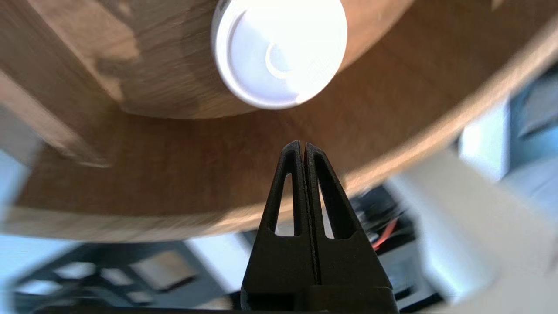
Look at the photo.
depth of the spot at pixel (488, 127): 30.7 centimetres
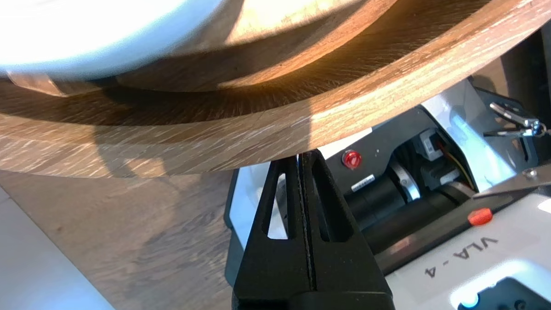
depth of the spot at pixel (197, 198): 78.7 centimetres
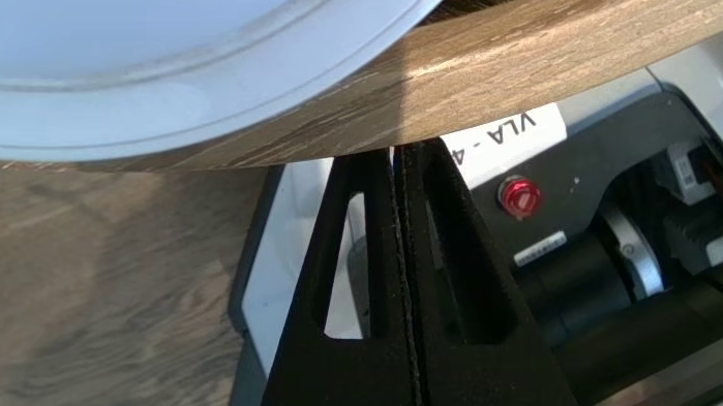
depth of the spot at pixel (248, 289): 52.6 centimetres
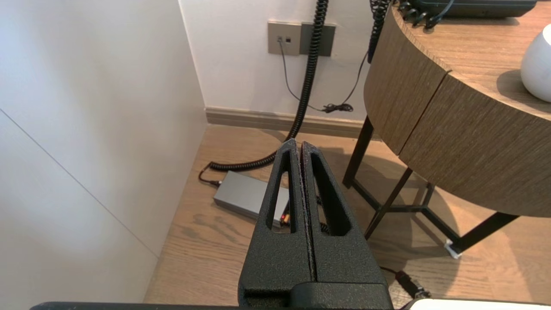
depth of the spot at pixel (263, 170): 93.4 centimetres
